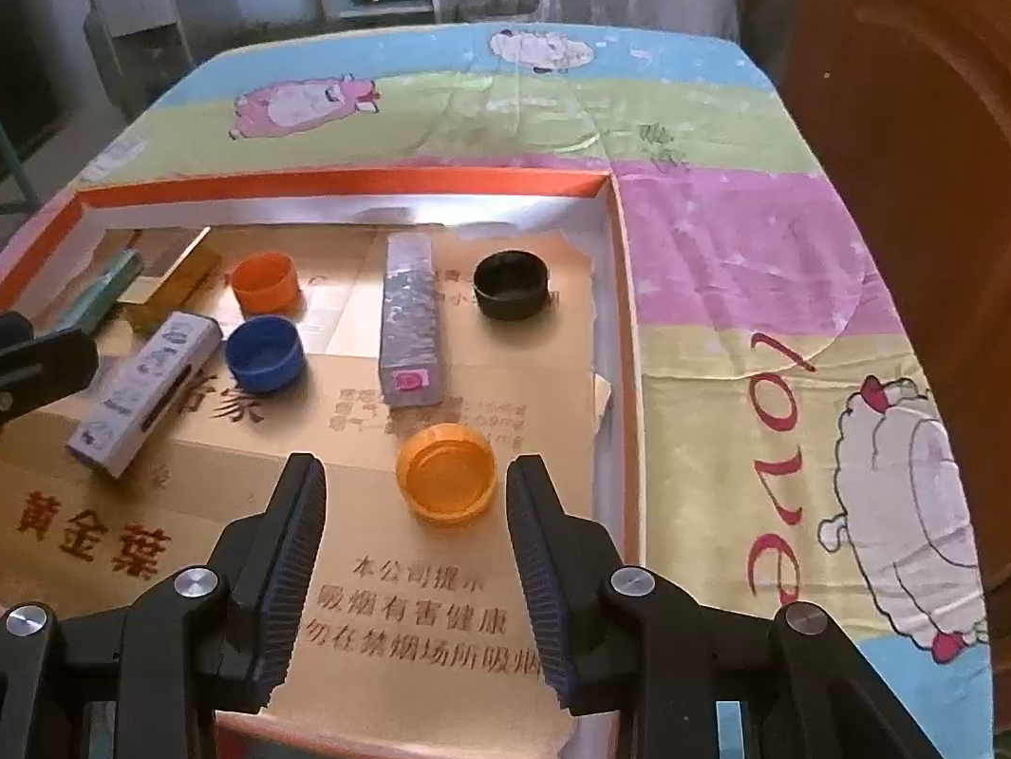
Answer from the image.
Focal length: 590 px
**Question:** the yellow-orange cap how wide
Answer in a sentence.
**Answer:** A grasp on the yellow-orange cap requires a jaw opening of about 3.0 cm.

**Question:** Estimate the real-world distance between the Hello Kitty box near [146, 375] and the yellow-orange cap near [445, 470]. Answer in a sentence.
**Answer:** The yellow-orange cap lies at a distance from the Hello Kitty box of about 12.1 cm.

**Question:** The Hello Kitty box or the yellow-orange cap, farther from camera? Answer in a sentence.
**Answer:** Between the yellow-orange cap and the Hello Kitty box, the one that lies farther from the camera is the Hello Kitty box.

